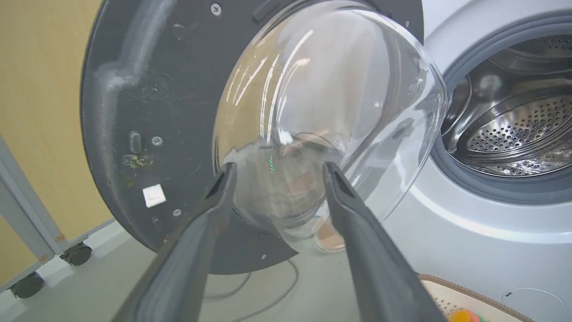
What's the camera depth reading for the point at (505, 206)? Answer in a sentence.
From the viewpoint of this photo, the point at (505, 206) is 43.1 cm away.
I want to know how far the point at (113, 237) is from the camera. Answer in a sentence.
Seen from the camera, the point at (113, 237) lies at a depth of 79.6 cm.
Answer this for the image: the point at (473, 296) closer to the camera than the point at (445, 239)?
yes
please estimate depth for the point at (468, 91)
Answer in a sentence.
Relative to the camera, the point at (468, 91) sits at a depth of 67.0 cm.
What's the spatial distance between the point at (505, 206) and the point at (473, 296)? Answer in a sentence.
The segment joining the point at (505, 206) and the point at (473, 296) has a length of 19.8 cm.
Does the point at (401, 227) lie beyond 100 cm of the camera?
no
